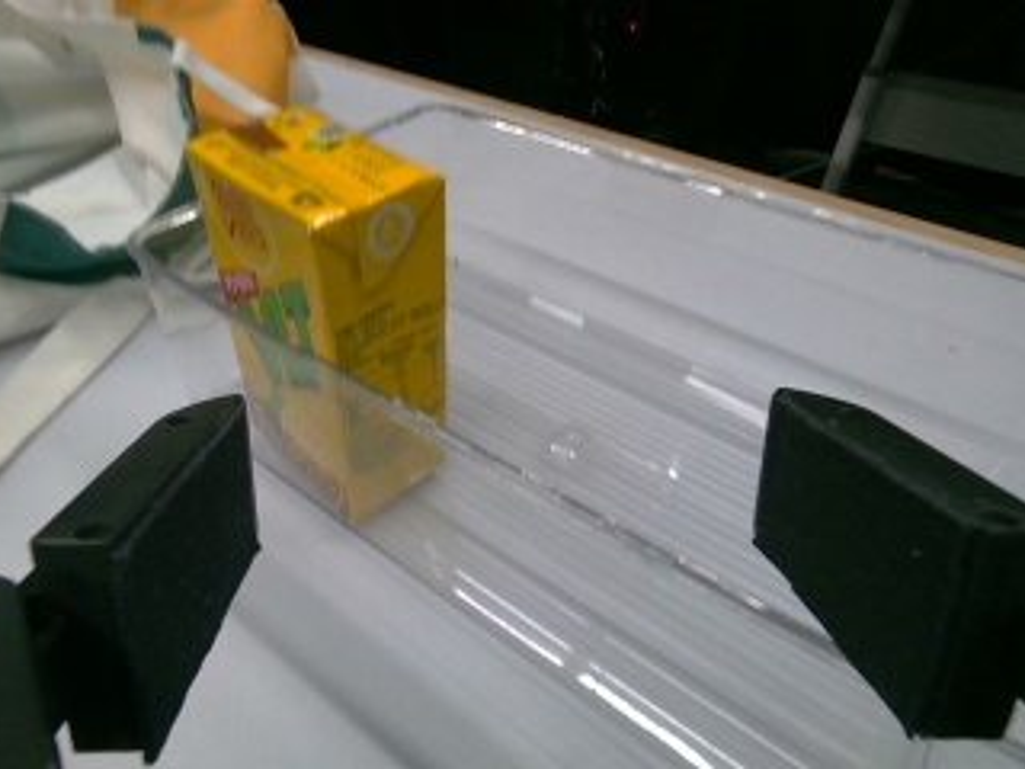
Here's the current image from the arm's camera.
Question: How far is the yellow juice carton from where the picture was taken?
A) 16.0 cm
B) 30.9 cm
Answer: A

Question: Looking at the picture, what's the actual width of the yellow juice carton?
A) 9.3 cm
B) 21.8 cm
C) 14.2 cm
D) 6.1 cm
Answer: D

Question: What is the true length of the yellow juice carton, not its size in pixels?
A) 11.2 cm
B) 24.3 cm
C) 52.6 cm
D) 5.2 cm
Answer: A

